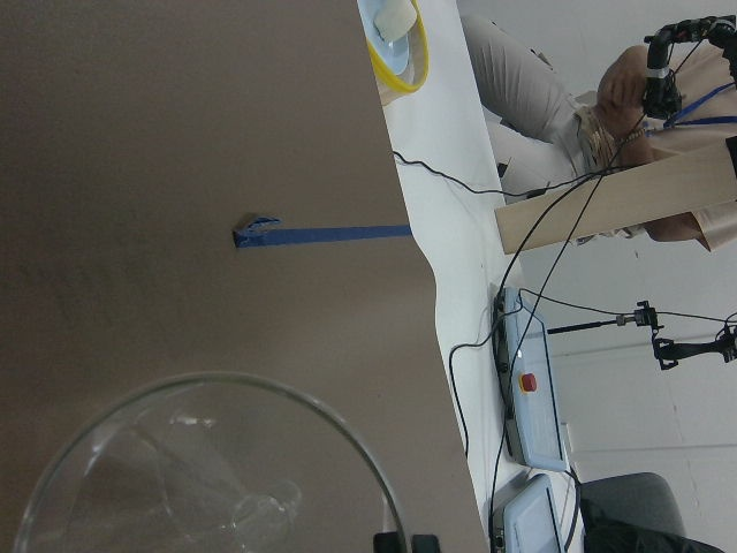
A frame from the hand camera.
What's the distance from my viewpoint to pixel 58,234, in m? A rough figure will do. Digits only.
0.22
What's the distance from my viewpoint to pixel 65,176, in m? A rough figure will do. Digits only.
0.23
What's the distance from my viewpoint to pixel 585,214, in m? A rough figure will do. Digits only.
0.97
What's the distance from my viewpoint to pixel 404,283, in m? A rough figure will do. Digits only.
0.45
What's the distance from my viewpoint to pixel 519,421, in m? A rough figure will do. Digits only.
0.83
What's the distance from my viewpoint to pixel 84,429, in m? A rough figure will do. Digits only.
0.21
